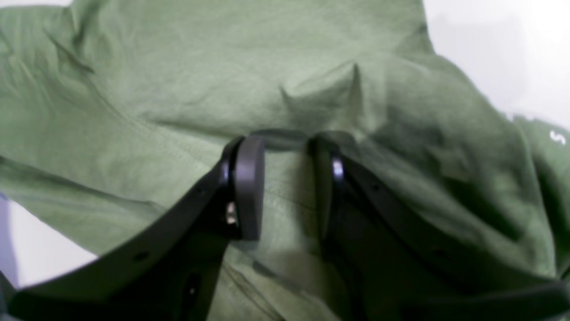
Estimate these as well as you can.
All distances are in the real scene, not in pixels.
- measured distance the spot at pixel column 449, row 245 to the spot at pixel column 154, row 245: 71 mm
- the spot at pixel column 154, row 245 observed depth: 60 mm
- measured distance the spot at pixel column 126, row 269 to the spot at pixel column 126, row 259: 4 mm
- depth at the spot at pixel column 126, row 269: 53 mm
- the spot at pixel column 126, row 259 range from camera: 56 mm
